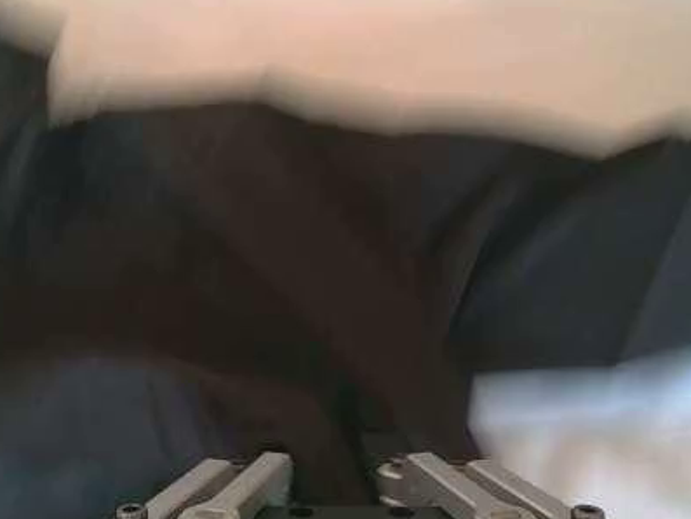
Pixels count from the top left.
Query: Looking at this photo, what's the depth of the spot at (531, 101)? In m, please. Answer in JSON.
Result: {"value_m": 0.418}
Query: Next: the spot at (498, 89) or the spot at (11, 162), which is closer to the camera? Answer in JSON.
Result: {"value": "spot at (11, 162)"}
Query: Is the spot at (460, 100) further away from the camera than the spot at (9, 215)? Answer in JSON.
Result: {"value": true}
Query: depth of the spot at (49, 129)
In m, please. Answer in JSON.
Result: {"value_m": 0.362}
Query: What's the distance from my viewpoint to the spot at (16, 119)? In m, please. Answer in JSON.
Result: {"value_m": 0.370}
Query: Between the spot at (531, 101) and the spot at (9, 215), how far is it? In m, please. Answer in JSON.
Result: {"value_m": 0.302}
